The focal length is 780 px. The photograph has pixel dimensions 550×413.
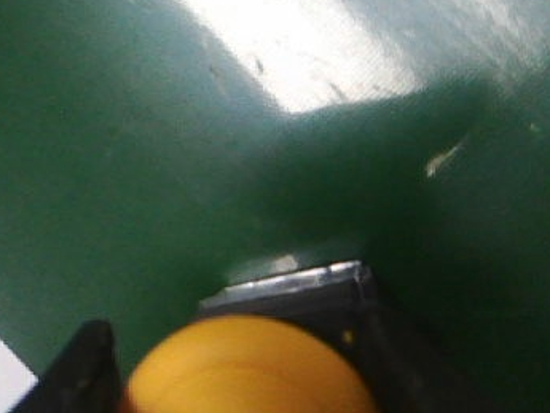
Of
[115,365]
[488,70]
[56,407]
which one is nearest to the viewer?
[56,407]

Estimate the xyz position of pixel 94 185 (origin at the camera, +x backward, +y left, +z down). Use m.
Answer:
(-0.181, 0.042, -0.005)

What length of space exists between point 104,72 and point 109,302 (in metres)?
0.053

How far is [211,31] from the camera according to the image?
17.5 centimetres

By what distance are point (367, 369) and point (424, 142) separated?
0.072 metres

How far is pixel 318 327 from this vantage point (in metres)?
0.115

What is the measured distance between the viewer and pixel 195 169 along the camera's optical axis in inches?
7.00

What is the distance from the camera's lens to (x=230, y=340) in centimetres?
10.0

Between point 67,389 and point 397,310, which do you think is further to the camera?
point 397,310

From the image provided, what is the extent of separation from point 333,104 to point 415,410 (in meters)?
0.088

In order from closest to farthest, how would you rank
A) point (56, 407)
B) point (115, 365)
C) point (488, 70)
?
point (56, 407) → point (115, 365) → point (488, 70)

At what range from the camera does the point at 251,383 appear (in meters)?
0.096

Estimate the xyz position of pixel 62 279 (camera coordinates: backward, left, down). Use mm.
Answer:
(-184, 50, 17)

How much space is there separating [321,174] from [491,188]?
0.036 meters

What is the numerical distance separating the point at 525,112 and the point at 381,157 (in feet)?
0.102

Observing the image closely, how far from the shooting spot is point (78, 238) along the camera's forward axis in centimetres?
18.2

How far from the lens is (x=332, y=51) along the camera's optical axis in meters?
0.172

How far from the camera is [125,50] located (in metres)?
0.177

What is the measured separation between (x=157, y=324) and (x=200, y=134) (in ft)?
0.148

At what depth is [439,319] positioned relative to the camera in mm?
175

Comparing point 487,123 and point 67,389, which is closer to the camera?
point 67,389

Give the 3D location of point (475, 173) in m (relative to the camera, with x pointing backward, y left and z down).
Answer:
(-0.171, -0.043, -0.007)
